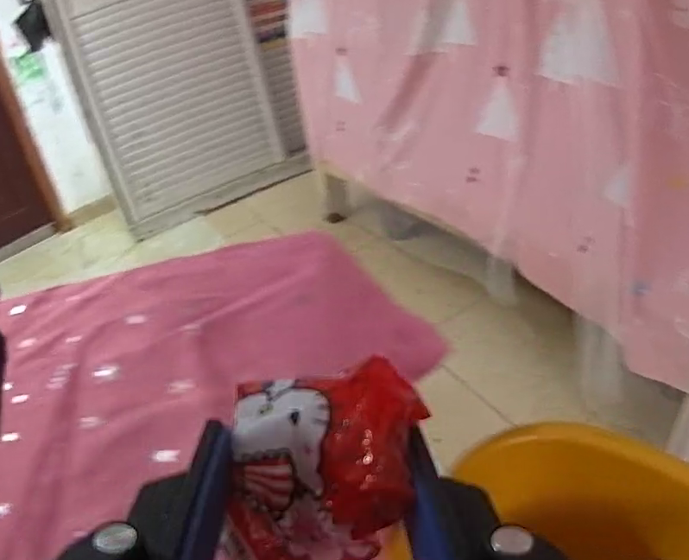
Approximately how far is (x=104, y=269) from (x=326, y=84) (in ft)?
4.031

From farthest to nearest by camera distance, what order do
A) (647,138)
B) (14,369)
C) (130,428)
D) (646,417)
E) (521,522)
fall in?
(646,417) → (647,138) → (521,522) → (14,369) → (130,428)

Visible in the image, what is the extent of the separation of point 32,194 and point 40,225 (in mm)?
178

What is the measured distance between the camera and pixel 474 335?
1.381m

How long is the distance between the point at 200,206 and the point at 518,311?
4.983ft

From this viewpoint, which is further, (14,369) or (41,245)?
(41,245)

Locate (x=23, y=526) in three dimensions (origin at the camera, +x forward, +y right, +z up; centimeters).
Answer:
(19.7, -15.0, -11.4)

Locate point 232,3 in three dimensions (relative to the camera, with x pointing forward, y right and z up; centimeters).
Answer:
(203.4, -46.0, 119.4)

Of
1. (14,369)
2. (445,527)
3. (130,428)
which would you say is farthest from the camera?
(14,369)

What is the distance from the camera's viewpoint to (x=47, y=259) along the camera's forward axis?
233.5 centimetres

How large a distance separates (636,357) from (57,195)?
8.909 ft

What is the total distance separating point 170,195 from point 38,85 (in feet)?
3.175

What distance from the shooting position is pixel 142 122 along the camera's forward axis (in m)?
2.071

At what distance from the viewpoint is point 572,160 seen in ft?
3.236

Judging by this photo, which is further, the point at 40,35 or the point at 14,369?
the point at 40,35

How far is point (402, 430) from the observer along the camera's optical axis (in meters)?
0.113

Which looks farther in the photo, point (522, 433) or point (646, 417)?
point (646, 417)

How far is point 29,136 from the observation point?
7.567 ft

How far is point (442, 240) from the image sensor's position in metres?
1.687

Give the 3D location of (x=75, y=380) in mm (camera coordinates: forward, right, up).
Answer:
(284, -160, -59)

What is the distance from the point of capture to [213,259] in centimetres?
36.8

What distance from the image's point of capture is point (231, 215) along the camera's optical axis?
2.287 m

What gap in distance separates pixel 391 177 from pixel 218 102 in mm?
1069
